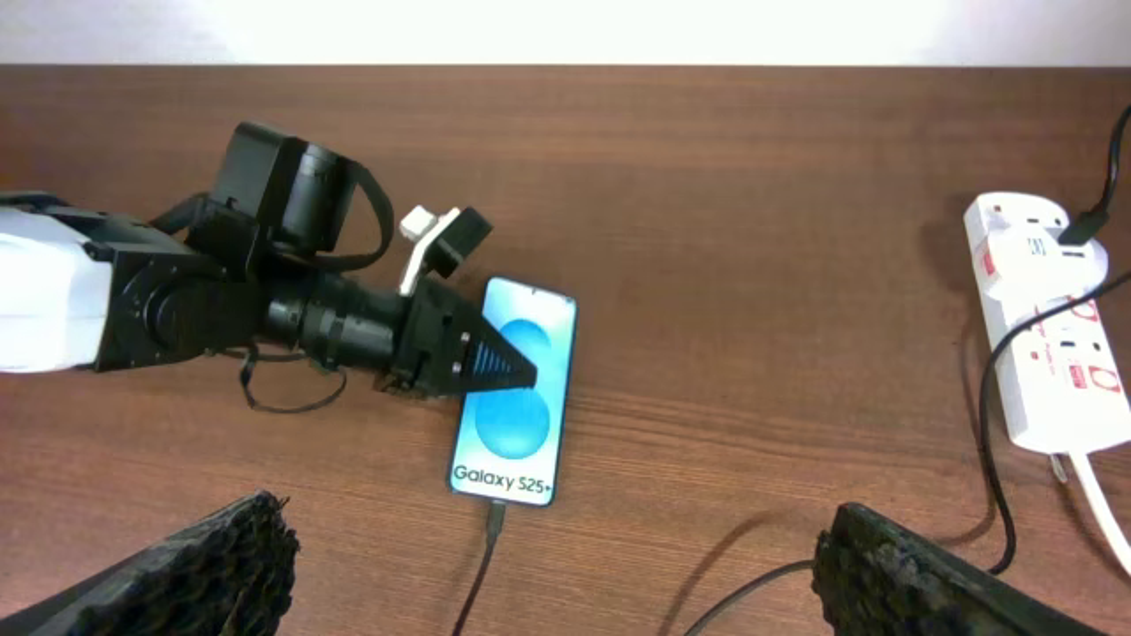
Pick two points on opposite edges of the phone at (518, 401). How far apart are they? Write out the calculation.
Actual size ≈ 16.2 cm
Edge pixels: (499, 498), (541, 290)
Apparent size = sqrt((541 - 499)^2 + (498 - 290)^2) = 212 px
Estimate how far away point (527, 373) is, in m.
0.397
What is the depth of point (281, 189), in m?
0.297
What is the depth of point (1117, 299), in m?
0.428
